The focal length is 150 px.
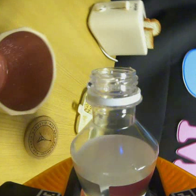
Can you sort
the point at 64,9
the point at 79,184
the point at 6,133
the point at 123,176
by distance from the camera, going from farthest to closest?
the point at 64,9 → the point at 6,133 → the point at 79,184 → the point at 123,176

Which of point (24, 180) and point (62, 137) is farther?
point (62, 137)

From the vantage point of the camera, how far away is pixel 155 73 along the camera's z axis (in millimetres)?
674

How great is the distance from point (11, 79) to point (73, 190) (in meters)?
0.155

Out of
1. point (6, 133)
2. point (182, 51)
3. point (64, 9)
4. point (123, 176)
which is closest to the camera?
point (123, 176)

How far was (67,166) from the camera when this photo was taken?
0.386 feet

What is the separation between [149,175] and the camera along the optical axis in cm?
8.8

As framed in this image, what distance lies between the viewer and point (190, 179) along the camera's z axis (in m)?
0.078

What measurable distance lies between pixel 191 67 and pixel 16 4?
28.66 inches

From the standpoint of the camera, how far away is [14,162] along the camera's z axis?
0.199 meters

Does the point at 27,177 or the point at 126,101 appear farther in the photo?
the point at 27,177

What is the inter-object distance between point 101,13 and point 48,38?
0.669 ft

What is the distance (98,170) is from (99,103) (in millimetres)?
46

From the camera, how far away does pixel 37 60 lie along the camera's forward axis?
0.480 ft

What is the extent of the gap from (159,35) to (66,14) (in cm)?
57.0

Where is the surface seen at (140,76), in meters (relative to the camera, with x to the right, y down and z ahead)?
(0.199, -0.114, 0.694)

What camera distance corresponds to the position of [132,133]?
9.1 centimetres

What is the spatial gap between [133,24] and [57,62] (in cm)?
22.8

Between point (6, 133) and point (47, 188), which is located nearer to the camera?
point (47, 188)

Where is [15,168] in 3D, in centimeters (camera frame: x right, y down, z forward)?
(-13.8, 13.0, 19.8)

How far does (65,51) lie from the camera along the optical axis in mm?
338

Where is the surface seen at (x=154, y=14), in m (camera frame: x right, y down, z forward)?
(0.323, -0.580, 0.753)

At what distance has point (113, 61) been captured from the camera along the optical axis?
67.7 cm
